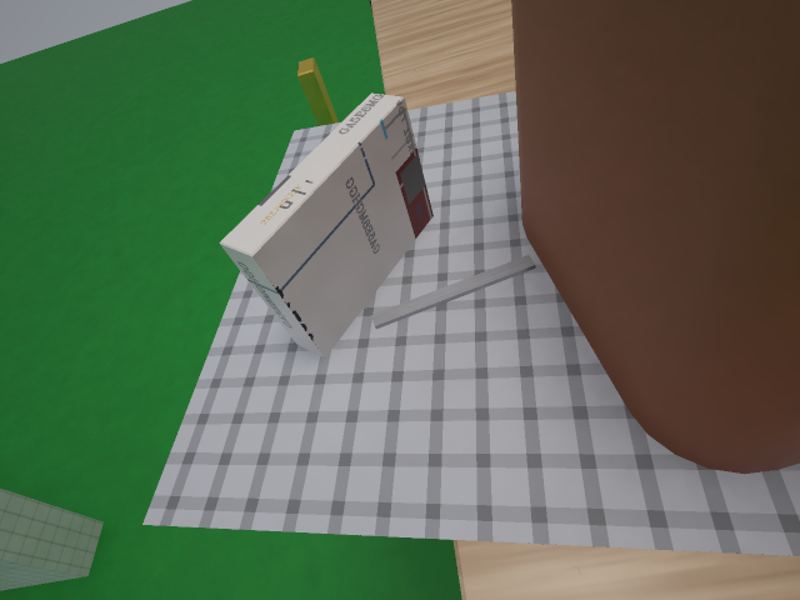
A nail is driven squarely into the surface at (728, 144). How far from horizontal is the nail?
0°
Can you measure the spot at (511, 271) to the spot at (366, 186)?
0.101 m
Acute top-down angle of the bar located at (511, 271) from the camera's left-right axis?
16°
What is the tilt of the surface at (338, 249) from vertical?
0°
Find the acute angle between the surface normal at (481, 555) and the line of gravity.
0°
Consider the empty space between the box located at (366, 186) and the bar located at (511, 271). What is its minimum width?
0.010 m
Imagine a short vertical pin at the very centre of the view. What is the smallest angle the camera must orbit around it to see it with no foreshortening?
50°
